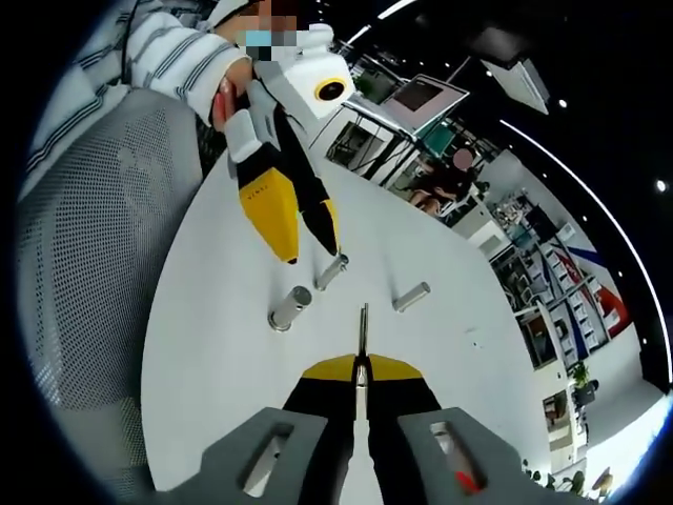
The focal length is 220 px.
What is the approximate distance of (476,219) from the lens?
121.25 inches

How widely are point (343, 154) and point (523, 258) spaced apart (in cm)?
462.9

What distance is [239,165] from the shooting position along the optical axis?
0.310ft

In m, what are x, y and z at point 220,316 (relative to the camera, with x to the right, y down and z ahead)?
(-0.130, 0.058, 0.189)

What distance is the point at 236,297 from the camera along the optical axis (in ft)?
0.693

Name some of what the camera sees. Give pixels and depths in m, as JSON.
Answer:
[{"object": "pins", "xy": [289, 308], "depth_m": 0.192}]

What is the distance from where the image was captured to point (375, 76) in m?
3.687

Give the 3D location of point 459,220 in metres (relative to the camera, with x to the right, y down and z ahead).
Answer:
(1.780, -0.613, 3.360)

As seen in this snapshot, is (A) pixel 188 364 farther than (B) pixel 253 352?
No

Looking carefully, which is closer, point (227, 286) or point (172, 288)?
point (172, 288)

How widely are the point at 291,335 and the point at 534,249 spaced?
5.686 m

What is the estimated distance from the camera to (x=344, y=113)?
1.598 meters

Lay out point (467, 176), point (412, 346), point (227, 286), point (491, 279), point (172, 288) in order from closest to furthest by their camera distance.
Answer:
point (172, 288), point (227, 286), point (412, 346), point (491, 279), point (467, 176)

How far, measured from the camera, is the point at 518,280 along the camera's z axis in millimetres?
3764

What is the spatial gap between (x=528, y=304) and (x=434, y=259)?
173.11 inches

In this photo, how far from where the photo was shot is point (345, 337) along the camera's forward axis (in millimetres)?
264

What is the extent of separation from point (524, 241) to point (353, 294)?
13.987 feet

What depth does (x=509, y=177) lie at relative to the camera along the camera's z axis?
4.434 meters
